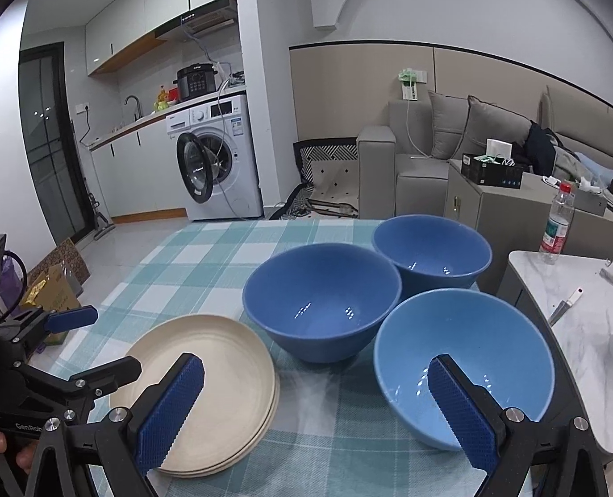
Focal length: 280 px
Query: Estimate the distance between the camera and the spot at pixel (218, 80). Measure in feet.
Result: Around 5.5 feet.
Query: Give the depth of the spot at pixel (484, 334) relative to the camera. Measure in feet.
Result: Estimated at 0.8 feet.
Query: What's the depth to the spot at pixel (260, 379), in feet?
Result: Depth: 0.8 feet.
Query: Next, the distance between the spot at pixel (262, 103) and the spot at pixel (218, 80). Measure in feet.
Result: Somewhere around 1.9 feet.
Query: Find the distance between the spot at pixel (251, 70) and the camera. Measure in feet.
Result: It's 4.4 feet away.
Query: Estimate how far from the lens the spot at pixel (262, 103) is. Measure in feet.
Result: Somewhere near 4.7 feet.
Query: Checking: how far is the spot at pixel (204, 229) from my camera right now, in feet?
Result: I'd say 2.2 feet.
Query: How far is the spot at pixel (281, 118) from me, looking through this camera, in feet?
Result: 5.5 feet or so.
